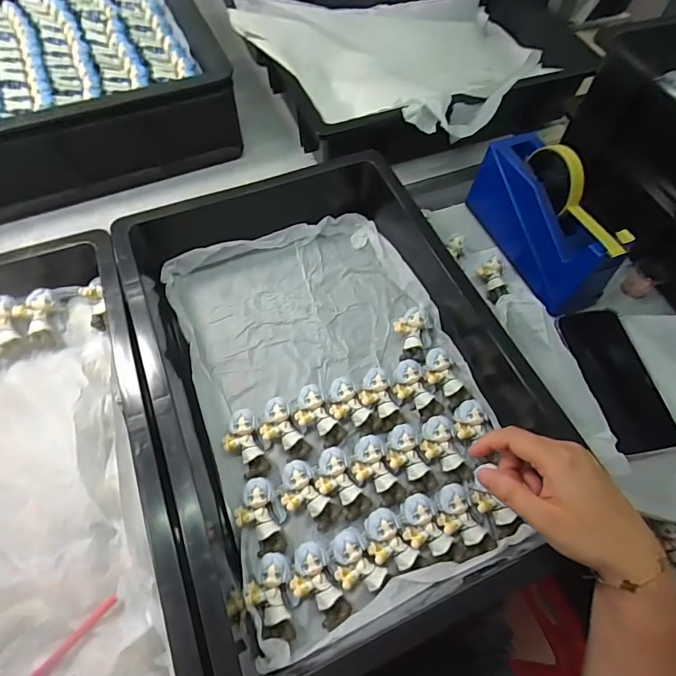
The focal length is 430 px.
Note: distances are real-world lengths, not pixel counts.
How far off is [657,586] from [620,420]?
1.226 feet

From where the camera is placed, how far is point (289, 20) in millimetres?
613

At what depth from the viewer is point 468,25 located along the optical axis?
0.71 meters

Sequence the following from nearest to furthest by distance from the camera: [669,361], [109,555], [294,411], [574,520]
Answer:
[574,520], [109,555], [294,411], [669,361]

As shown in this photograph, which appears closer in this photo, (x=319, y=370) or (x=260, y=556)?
(x=260, y=556)

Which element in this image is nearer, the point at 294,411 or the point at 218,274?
the point at 294,411

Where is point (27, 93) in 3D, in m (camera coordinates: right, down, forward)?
(-0.399, -0.314, 0.553)

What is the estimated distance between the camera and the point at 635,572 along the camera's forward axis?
263 millimetres

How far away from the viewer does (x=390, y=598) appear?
34.0 centimetres

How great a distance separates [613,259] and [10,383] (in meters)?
0.60

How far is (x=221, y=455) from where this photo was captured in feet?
1.35

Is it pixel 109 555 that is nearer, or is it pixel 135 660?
pixel 135 660

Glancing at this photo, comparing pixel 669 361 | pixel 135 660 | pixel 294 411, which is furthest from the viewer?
pixel 669 361

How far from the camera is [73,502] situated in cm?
34.8

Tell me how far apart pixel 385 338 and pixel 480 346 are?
101mm

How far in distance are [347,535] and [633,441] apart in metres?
0.45

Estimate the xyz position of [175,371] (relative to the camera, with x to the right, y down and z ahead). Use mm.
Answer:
(-169, 35, 450)

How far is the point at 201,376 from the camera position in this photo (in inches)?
17.79

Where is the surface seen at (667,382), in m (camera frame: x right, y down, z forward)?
(0.369, 0.050, 0.482)

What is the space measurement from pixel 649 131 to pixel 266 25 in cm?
52.5

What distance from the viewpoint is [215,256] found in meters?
0.51

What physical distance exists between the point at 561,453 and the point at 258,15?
2.158 feet

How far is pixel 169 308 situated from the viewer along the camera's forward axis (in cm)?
48.5
